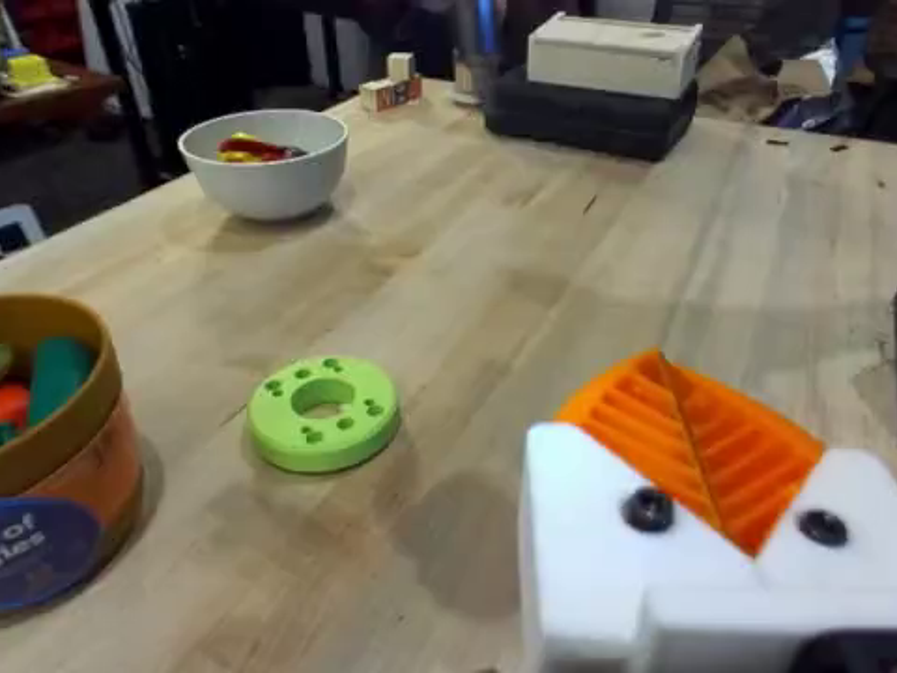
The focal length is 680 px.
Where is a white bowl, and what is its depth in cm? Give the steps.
Position in the image: (279, 189)
Opposite edges: (189, 165), (344, 165)
Size in the image = 344 - 189 = 155 px
True size ≈ 13.1 cm
Depth = focal length × true size / size in the image = 680 × 13.1 / 155 = 57.5 cm
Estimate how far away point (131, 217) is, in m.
0.652
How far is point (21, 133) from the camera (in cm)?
357.6
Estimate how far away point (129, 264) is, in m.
0.577
